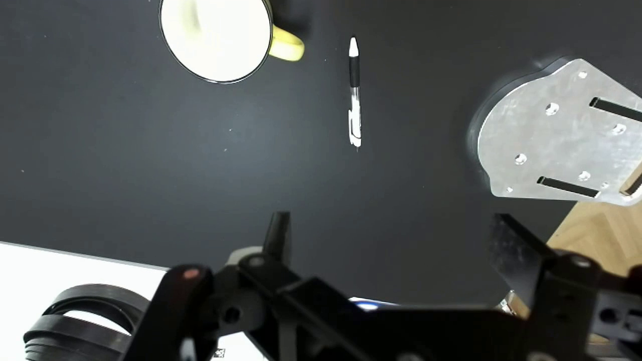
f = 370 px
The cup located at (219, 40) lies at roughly 320 mm from the camera.
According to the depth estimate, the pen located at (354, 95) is 434 mm from the camera.
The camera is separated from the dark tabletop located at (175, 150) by 464 mm.
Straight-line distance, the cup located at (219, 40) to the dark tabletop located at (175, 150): 192 mm.
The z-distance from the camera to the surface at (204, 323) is 108 mm.
